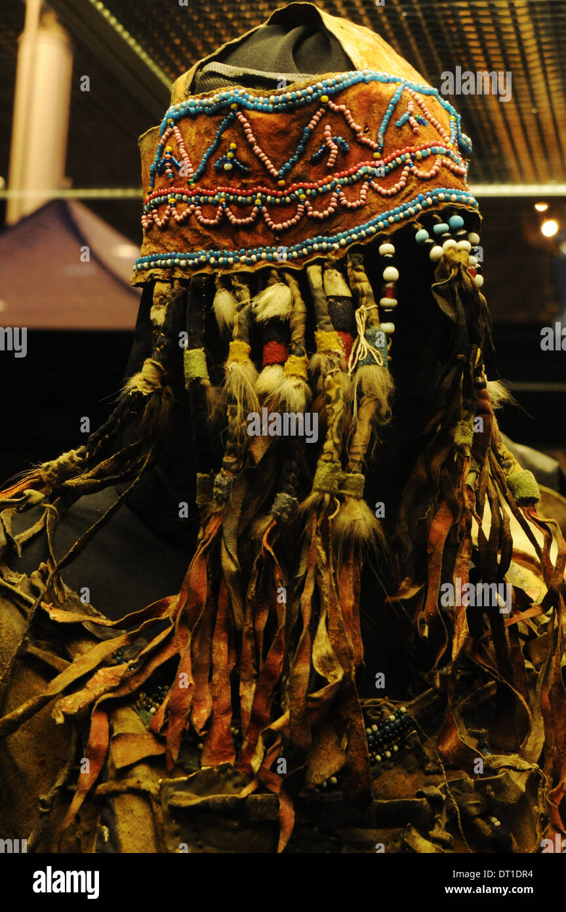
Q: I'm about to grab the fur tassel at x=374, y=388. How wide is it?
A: ~0.9 inches.
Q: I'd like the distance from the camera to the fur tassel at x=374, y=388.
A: ~27.2 inches.
